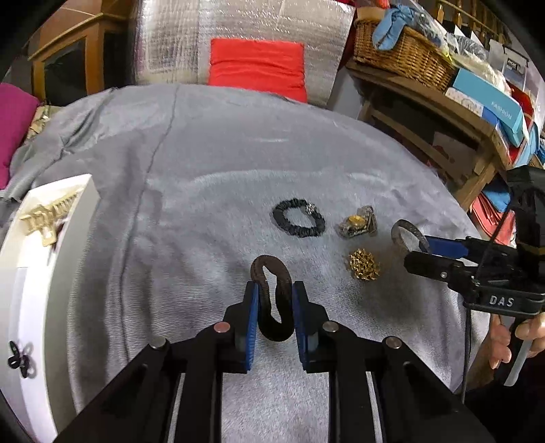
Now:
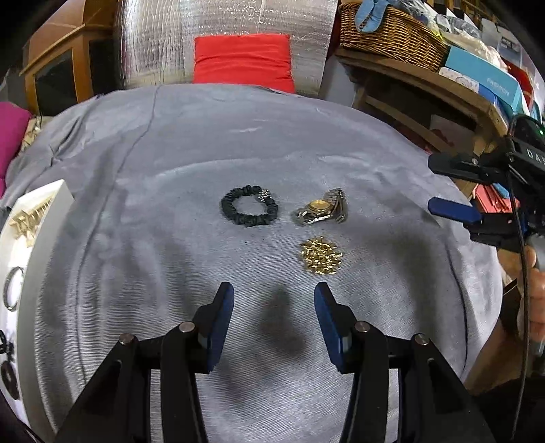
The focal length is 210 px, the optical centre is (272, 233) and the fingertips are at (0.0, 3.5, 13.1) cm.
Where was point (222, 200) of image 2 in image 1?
[274, 212]
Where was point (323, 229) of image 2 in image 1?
[361, 242]
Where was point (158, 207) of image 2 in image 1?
[202, 213]
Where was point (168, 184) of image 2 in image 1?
[206, 190]
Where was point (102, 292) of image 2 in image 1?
[154, 301]
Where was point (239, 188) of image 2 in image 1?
[288, 200]
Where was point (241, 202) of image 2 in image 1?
[290, 214]
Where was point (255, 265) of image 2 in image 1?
[313, 272]
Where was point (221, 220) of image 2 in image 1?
[275, 230]
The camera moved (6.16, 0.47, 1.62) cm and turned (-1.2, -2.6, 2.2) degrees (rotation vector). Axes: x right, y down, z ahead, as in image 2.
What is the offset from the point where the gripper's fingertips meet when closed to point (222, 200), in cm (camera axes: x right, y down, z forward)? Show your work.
Same point in image 1: (274, 212)
Lens distortion: small
With the camera's turn undone = (274, 212) rotated by (1.2, 2.6, -2.2) degrees = (283, 207)
Parallax in x = 283 - 222 = 61 px
Pixels from centre = 283 - 272 = 11 px
Depth = (focal length × move right - pixels from centre × move ahead) / parallax = (210 × 6.16 - 11 × 1.62) / 61 = (1293.6 - 17.82) / 61 = 1275.78 / 61 = 20.9 cm
Right of the camera = (x - centre x) × depth / focal length = (222 - 272) × 20.9 / 210 = -5.0 cm
Down from the camera = (y - centre y) × depth / focal length = (200 - 233) × 20.9 / 210 = -3.3 cm
From the fingertips = (right, down, depth) - fingertips = (-5.0, -3.3, 20.9) - (0.0, 3.5, 13.1) = (-5.0, -6.8, 7.8) cm
Would the fingertips close on that exact spot? no
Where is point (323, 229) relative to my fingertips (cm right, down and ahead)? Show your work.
Same point in image 1: (361, 242)
Lens distortion: too large to triangulate
Depth by eye ≈ 20.4 cm
Right of the camera ≈ 5.1 cm
Down from the camera ≈ -0.5 cm
From the fingertips = (right, down, depth) - fingertips = (5.1, -0.5, 20.4) - (0.0, 3.5, 13.1) = (5.1, -4.0, 7.3) cm
Would the fingertips close on that exact spot? no
